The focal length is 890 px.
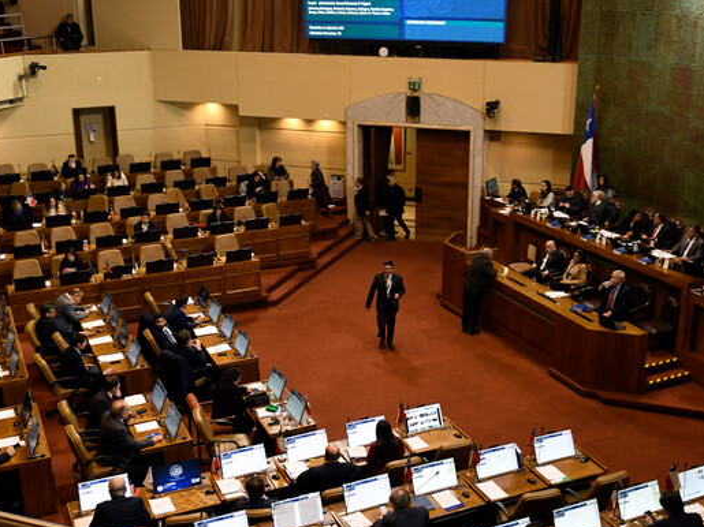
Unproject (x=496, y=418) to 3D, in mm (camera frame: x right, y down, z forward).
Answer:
(1713, 1835, 10496)

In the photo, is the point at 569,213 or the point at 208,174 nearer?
the point at 569,213

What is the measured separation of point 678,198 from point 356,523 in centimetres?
1017

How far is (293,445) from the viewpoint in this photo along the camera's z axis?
8.33 metres

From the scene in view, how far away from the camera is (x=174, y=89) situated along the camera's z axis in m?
20.0

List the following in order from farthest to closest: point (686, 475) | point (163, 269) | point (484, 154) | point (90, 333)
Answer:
point (484, 154)
point (163, 269)
point (90, 333)
point (686, 475)

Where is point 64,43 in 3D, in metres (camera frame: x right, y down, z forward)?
(-6.20, -4.77, 19.59)

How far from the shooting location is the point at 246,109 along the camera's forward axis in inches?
766

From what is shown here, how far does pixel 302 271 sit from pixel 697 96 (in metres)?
7.32

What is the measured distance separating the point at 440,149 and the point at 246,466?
36.7 ft

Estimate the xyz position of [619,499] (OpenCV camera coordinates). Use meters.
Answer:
(2.21, 1.95, 7.29)

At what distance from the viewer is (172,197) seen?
55.8 feet

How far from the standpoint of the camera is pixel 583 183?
16.3m

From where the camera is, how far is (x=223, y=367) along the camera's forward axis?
34.5 feet

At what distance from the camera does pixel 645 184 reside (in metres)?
15.9

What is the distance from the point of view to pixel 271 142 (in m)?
20.3

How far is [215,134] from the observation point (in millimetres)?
20916

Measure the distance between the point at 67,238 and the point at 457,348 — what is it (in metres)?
6.62

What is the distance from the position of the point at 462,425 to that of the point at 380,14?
10.1 m

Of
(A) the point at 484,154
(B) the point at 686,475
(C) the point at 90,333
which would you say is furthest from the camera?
(A) the point at 484,154

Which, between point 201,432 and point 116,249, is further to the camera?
point 116,249

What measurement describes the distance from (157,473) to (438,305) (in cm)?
728

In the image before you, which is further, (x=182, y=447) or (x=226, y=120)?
(x=226, y=120)
